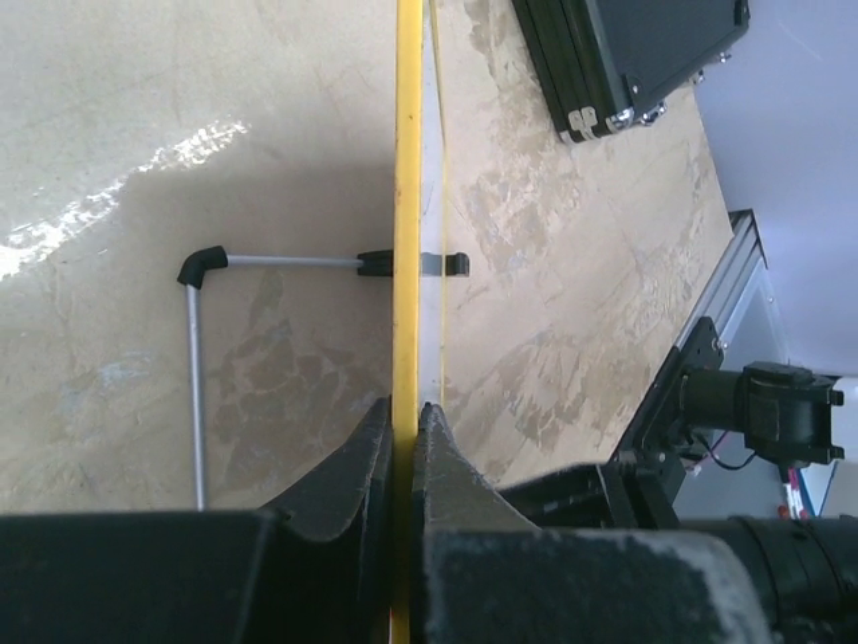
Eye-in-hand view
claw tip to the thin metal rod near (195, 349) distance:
15.3 cm.
